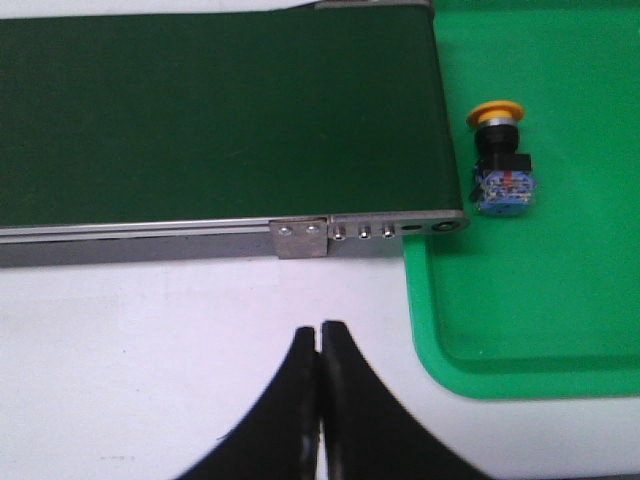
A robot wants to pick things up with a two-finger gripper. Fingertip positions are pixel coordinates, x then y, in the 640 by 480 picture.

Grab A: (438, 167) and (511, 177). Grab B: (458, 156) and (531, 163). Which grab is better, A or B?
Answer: B

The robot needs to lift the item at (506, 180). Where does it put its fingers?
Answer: [[458, 147], [521, 148]]

